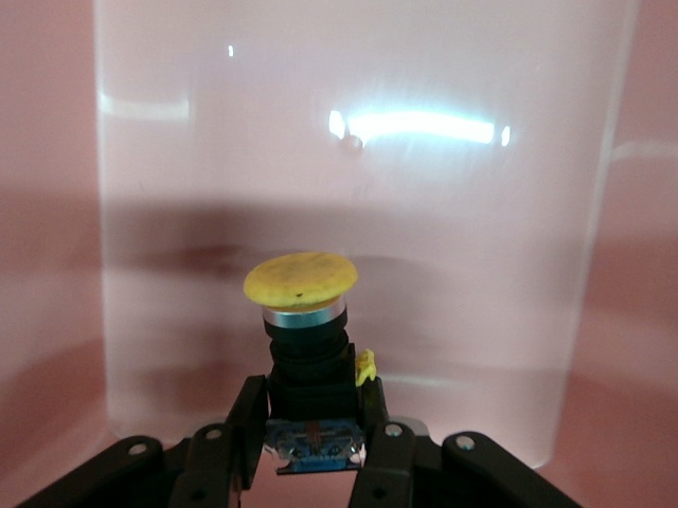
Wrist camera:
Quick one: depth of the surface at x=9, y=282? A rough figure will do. Depth: 6 inches.
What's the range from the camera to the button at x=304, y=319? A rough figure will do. Roughly 6 inches from the viewpoint.
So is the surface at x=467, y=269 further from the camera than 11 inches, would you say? No.
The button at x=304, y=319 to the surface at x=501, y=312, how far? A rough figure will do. Around 4 inches.
